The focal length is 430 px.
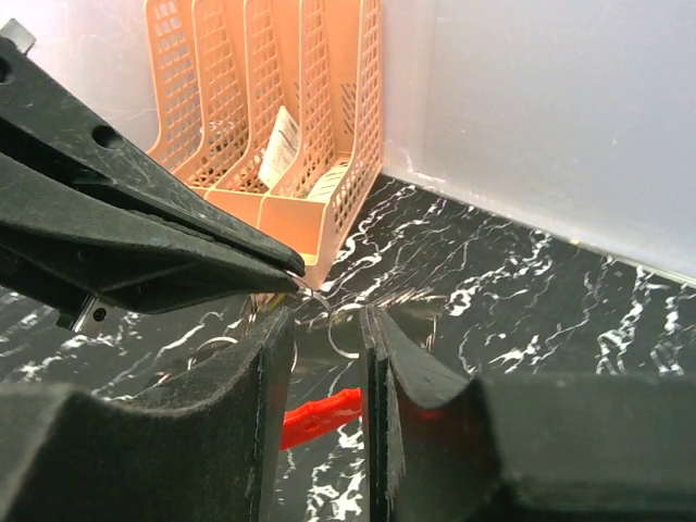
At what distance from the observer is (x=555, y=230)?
0.578 m

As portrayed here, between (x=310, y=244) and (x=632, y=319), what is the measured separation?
378 millimetres

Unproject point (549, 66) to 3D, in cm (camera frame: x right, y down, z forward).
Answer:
(23.6, -23.3, 49.8)

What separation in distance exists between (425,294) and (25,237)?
0.417m

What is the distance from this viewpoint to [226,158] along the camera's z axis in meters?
0.692

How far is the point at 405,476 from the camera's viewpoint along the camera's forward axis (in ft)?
0.208

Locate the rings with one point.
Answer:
(326,314)

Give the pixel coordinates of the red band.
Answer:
(321, 417)

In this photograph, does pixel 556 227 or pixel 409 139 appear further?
pixel 409 139

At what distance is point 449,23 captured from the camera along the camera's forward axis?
1.804 ft

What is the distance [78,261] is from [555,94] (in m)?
0.536

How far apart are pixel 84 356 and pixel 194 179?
0.923 feet

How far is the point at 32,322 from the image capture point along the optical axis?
1.702 ft

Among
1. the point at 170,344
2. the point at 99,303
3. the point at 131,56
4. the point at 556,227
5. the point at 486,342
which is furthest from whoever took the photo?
the point at 131,56

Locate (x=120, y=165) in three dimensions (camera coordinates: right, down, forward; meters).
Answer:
(-0.077, -0.033, 0.142)

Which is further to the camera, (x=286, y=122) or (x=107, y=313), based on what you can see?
(x=286, y=122)

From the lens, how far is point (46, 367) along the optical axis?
466 mm

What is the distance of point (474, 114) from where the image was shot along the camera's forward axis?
592mm

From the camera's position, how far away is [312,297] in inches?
20.31
